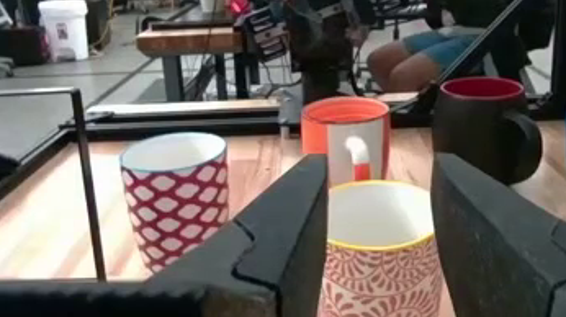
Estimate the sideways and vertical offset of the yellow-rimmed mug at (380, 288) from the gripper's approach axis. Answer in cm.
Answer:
right by 1.1 centimeters, down by 13.6 centimeters
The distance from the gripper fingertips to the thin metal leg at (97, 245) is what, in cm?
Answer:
around 30.7 centimeters
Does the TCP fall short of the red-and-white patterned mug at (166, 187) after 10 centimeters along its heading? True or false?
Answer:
true
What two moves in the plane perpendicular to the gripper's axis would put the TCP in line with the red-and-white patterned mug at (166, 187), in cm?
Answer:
left by 13.8 centimeters, down by 14.6 centimeters
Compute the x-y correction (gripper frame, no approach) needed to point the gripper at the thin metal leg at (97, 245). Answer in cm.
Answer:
left by 17.1 centimeters, down by 16.4 centimeters
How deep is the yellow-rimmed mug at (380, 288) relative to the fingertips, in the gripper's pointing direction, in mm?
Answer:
around 124 millimeters
